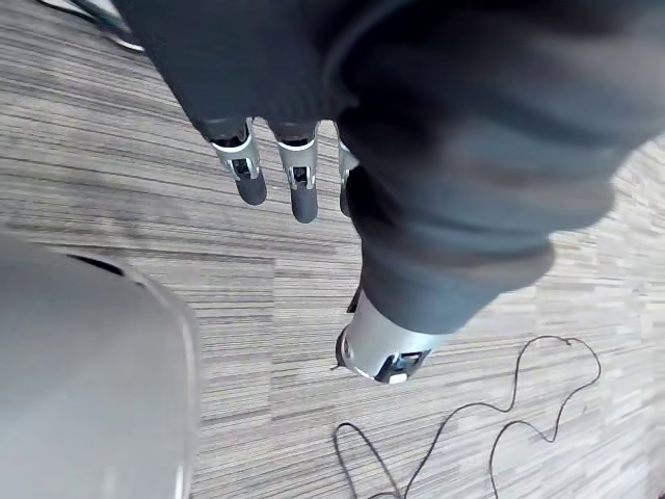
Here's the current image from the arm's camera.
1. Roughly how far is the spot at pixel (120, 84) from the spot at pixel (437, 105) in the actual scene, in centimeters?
65.7 centimeters
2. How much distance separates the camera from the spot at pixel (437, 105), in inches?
2.4 inches
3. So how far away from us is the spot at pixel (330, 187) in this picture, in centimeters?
71.6 centimeters
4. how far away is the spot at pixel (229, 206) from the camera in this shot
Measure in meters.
0.602 meters
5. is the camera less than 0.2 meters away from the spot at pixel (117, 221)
no
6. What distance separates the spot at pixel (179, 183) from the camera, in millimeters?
561 millimeters
